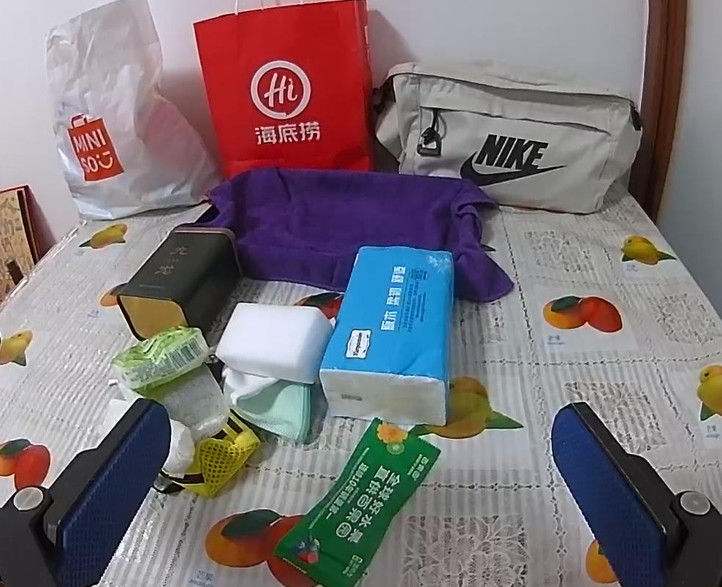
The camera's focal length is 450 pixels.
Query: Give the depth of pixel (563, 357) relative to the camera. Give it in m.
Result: 0.367 m
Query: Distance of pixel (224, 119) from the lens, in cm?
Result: 60.3 cm
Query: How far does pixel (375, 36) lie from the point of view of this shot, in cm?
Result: 62.2 cm
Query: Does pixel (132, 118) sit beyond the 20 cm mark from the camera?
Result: Yes
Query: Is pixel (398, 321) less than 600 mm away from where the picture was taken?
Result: Yes
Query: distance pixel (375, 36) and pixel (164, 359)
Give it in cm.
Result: 57.1 cm
